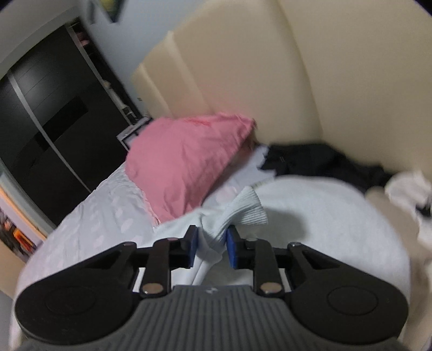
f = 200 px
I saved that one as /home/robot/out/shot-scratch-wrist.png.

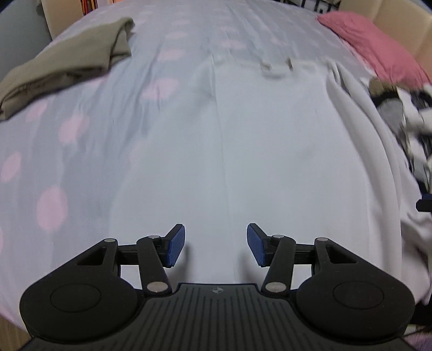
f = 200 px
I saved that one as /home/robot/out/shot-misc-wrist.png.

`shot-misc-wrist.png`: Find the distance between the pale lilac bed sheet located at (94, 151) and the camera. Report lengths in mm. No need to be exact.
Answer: 263
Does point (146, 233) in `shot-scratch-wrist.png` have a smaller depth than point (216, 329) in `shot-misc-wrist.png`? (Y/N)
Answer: N.
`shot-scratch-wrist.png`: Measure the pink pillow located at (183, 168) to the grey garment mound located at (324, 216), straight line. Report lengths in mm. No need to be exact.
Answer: 500
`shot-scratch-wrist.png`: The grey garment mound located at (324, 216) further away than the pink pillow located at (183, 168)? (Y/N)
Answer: N.
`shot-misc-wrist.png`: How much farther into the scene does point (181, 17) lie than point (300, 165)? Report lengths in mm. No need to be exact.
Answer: 316
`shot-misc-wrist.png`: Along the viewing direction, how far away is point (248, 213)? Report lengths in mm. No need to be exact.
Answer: 233
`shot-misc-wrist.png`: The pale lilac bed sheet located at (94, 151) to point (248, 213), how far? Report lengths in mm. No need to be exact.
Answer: 241
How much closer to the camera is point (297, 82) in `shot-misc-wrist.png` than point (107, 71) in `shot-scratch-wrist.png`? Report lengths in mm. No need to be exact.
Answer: 1553
